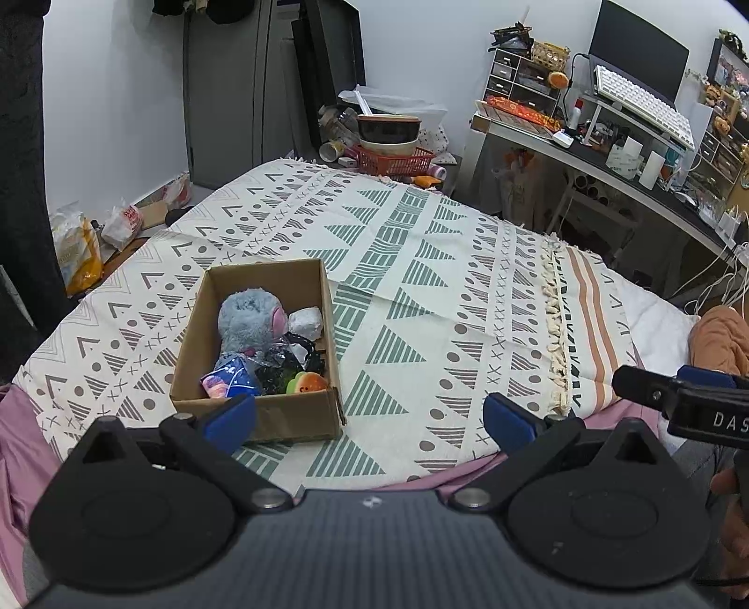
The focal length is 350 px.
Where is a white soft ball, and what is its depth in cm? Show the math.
Location: (307, 320)
Edge pixels: (305, 308), (305, 337)
Size in pixels = 337 - 308 = 29 px
True size ≈ 3.9 cm
Distance = focal length * true size / size in pixels = 350 * 3.9 / 29 = 47.1 cm
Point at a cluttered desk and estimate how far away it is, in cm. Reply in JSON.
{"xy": [609, 159], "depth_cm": 64.9}
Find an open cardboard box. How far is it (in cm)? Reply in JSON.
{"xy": [300, 422], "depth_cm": 31.9}
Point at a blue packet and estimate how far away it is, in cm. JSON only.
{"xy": [230, 380], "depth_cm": 35.0}
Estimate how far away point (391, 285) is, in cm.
54.6
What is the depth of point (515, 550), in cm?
4.5
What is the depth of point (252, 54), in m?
1.128
